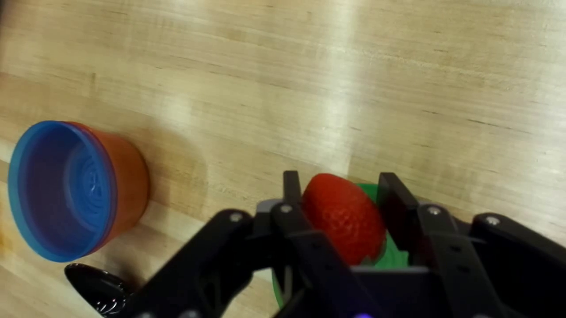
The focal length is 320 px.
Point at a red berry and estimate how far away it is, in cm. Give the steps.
Position in the image: (344, 219)
Opposite edges: (312, 179), (378, 254)
Size in pixels = √((378 − 312)² + (254 − 179)²) = 100 px
Real size ≈ 4.9 cm
Depth = focal length × real size ÷ size in pixels = 320 × 4.9 ÷ 100 = 15.7 cm
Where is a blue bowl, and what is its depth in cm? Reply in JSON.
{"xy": [88, 185], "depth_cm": 31.6}
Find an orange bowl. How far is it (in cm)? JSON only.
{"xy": [132, 180], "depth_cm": 28.1}
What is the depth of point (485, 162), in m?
0.211
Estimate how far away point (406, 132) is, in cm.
22.7
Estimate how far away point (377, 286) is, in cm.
8.8
